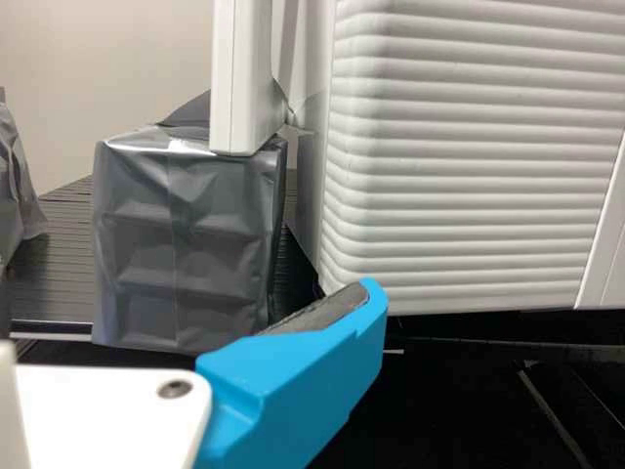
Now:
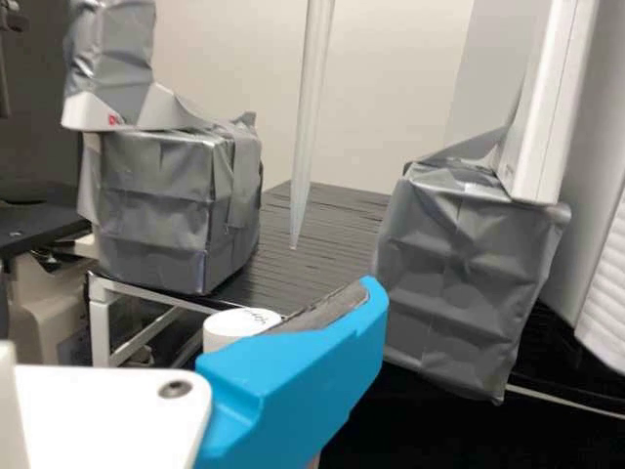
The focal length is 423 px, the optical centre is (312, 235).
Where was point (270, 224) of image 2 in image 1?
[66, 216]
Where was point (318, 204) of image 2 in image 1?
hidden
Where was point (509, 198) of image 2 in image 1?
[212, 152]
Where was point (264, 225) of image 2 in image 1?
[56, 218]
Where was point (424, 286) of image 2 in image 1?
[157, 261]
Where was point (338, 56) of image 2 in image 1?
[142, 21]
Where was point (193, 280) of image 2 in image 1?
out of view
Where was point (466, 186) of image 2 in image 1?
[172, 142]
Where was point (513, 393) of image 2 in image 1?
hidden
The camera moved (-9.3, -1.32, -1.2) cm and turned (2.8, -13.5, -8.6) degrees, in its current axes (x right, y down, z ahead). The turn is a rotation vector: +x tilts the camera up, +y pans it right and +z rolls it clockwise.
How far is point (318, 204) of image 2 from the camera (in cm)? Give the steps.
Same point in image 1: hidden, so can't triangulate
Depth: about 63.6 cm
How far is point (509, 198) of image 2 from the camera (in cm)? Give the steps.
Same point in image 1: (212, 152)
Lens distortion: small
With the camera's turn undone = (212, 152) rotated by (-2.8, 13.5, 8.6) degrees = (325, 169)
Parallax in x = 325 - 509 = -184 px
Pixels from centre = 325 - 312 = 13 px
Depth = (focal length * move right - pixels from centre * move ahead) / parallax = (423 * (-9.3) - 13 * (-1.2)) / (-184) = (-3933.9 - (-15.6)) / (-184) = -3918.3 / (-184) = 21.3 cm
